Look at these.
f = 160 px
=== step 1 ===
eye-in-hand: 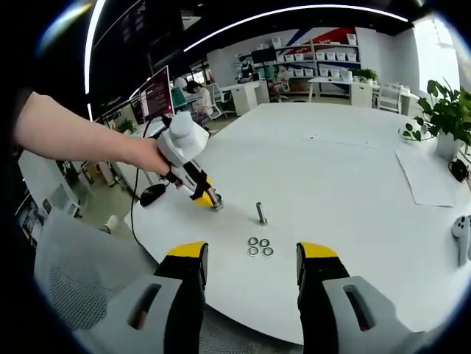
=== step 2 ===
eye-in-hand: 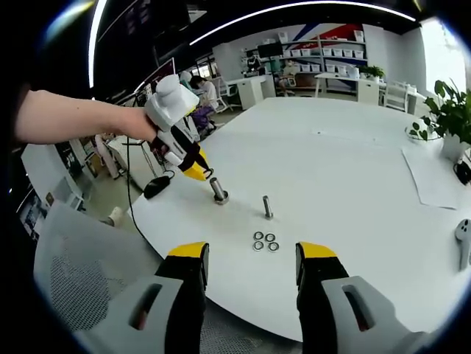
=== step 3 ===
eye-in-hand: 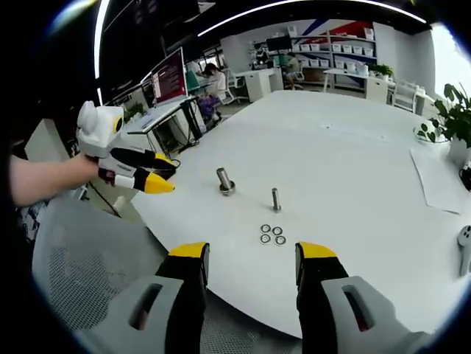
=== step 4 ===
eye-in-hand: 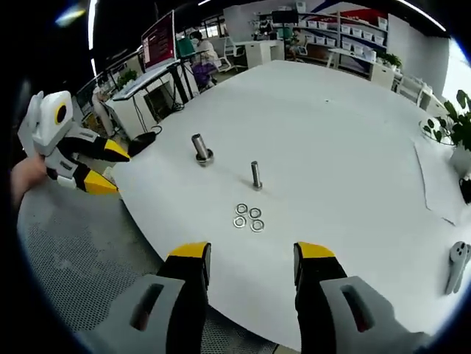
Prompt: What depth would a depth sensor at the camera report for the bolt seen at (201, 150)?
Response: about 0.9 feet

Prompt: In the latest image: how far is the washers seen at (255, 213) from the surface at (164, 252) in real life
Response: about 0.6 feet

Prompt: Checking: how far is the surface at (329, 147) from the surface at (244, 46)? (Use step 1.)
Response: about 20.4 feet

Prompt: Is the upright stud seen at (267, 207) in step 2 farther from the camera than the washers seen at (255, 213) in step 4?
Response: yes

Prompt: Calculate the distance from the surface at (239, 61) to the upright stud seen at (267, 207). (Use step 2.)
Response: about 20.7 feet

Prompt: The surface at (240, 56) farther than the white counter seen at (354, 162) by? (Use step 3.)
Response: about 13.6 feet

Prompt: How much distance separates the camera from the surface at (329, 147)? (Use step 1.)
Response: about 1.5 feet

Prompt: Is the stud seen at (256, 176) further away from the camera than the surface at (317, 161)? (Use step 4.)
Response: no

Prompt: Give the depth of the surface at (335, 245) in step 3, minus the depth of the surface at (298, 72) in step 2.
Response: -13.3 feet

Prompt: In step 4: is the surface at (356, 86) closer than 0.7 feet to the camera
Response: no

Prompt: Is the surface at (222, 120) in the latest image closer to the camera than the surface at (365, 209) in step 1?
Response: no

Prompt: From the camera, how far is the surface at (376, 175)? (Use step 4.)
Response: about 0.8 feet

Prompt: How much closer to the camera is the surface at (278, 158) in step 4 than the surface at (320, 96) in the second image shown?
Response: 11.3 feet

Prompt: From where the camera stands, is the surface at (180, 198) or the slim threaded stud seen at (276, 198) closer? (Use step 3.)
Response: the slim threaded stud seen at (276, 198)

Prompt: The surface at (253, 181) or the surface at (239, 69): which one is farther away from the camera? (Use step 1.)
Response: the surface at (239, 69)

